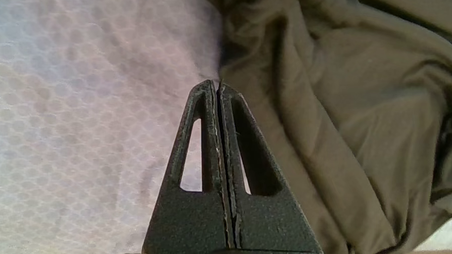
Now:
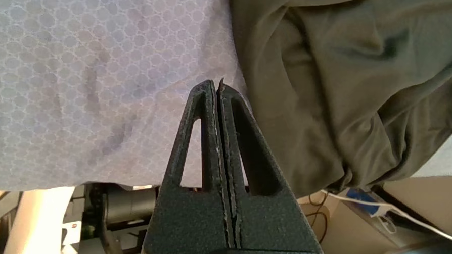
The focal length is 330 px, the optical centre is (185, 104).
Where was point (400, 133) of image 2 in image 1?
[401, 219]
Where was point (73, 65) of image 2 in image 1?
[132, 164]
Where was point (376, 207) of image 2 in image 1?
out of view
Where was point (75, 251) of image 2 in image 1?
out of view
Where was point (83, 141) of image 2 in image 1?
[126, 223]
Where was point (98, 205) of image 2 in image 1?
hidden
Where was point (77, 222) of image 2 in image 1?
out of view
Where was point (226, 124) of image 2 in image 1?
on the gripper
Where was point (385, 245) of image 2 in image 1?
out of view
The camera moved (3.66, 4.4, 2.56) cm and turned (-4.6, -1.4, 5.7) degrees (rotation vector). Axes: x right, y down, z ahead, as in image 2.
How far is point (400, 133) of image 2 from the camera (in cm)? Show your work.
In image 1: (401, 219)
Lens distortion: small
Corrected for the turn = (401, 219) rotated by (4.6, 1.4, -5.7) degrees = (417, 170)
Parallax in y = 170 - 133 = 37 px
Pixels from centre = 170 - 104 = 66 px
Depth = (focal length · move down - pixels from centre · move ahead) / parallax = (330 · 4.4 - 66 · 2.56) / 37 = (1452 - 168.96) / 37 = 1283.04 / 37 = 34.7 cm
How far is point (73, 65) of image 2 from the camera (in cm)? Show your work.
In image 1: (132, 164)
Lens distortion: small
Corrected for the turn = (132, 164) rotated by (4.6, 1.4, -5.7) degrees = (146, 141)
Parallax in y = 141 - 65 = 76 px
Pixels from centre = 141 - 104 = 37 px
Depth = (focal length · move down - pixels from centre · move ahead) / parallax = (330 · 4.4 - 37 · 2.56) / 76 = (1452 - 94.72) / 76 = 1357.28 / 76 = 17.9 cm
